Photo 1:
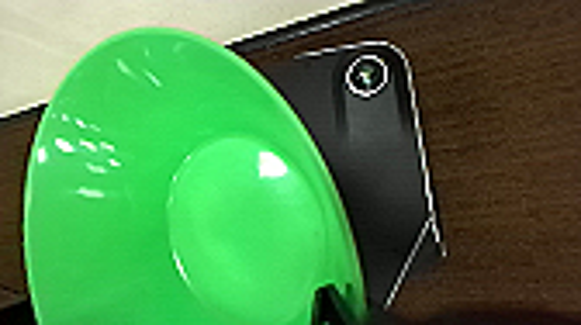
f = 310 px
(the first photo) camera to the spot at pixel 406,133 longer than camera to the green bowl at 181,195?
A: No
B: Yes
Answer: B
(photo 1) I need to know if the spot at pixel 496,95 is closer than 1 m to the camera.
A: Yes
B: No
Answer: A
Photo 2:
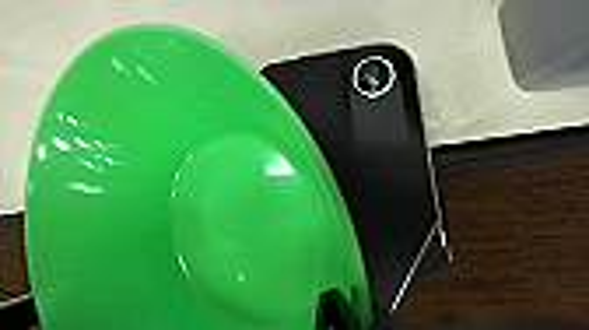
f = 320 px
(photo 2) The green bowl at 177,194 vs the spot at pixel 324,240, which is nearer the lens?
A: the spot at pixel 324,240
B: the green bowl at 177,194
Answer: A
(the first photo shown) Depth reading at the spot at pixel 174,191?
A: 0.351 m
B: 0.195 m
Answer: B
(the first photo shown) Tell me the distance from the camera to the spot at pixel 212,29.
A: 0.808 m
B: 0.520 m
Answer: A
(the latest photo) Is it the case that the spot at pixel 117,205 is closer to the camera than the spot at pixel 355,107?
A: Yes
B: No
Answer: A
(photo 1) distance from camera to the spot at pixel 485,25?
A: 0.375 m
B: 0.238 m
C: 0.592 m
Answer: C
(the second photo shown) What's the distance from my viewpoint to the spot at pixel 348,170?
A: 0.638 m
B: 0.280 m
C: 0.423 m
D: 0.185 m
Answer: C
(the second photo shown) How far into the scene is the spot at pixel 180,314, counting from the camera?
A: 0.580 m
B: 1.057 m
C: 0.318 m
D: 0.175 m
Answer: D
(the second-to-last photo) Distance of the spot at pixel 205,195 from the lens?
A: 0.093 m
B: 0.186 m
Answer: B
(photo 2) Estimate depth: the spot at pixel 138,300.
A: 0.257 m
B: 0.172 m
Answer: B
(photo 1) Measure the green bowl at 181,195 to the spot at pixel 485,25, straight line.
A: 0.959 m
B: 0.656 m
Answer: B
